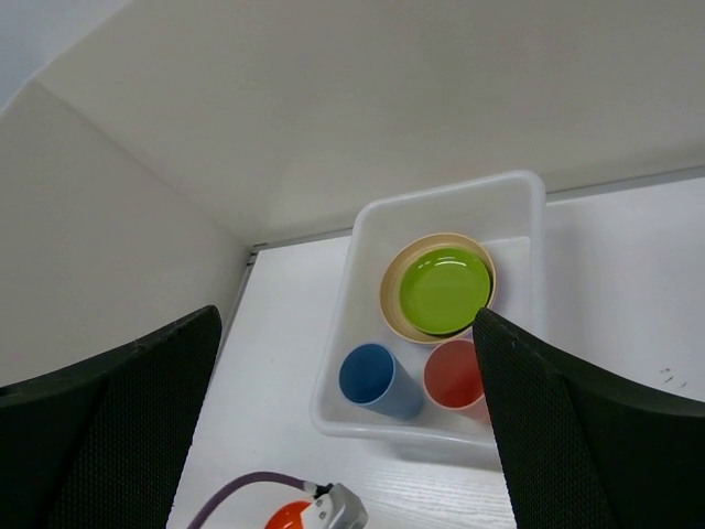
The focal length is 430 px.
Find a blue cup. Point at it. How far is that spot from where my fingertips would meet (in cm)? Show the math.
Where the fingertips would meet: pixel (345, 316), depth ≈ 14.9 cm
Blue cup: pixel (376, 382), depth ≈ 62.3 cm
Ahead = object depth - fingertip depth = 62.3 - 14.9 = 47.4 cm
Right of the fingertips ≈ 2.6 cm
Down from the fingertips ≈ 15.6 cm
Straight-line distance = √(ahead² + right² + down²) = √(47.4² + 2.6² + 15.6²) = 50.0 cm
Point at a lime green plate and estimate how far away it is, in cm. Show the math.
Position in the image: (444, 289)
Edges: (402, 312), (486, 270)
Span in pixels = √((486 - 402)² + (312 - 270)²) = 94 px
Physical span ≈ 15.0 cm
Depth = focal length · physical span / span in pixels = 430 · 15.0 / 94 = 68.6 cm
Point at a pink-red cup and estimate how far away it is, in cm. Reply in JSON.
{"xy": [454, 388], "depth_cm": 53.2}
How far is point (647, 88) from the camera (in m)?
0.549
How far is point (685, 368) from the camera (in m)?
0.505
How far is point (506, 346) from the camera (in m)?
0.114
